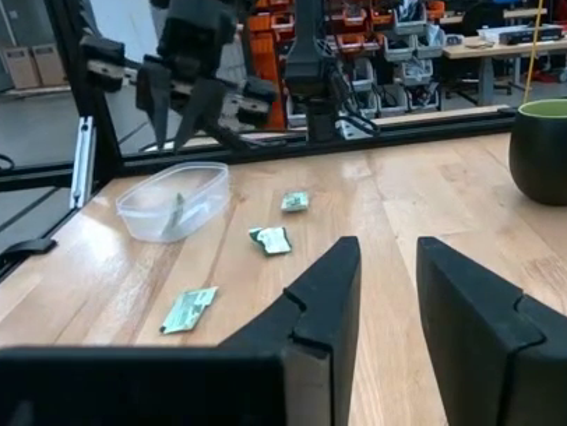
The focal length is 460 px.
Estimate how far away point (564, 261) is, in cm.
40.7
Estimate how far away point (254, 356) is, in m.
0.035
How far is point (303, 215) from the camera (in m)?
0.548
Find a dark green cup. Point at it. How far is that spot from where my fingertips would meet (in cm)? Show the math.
Where the fingertips would meet: at (385, 255), depth: about 10.9 cm
Dark green cup: at (564, 138), depth: about 46.4 cm
Forward = object depth - fingertip depth = 46.4 - 10.9 = 35.5 cm
Right of the fingertips: about 21.9 cm
Down from the fingertips: about -5.8 cm
Distance = sqrt(forward^2 + right^2 + down^2) = sqrt(35.5^2 + 21.9^2 + (-5.8)^2) = 42.1 cm
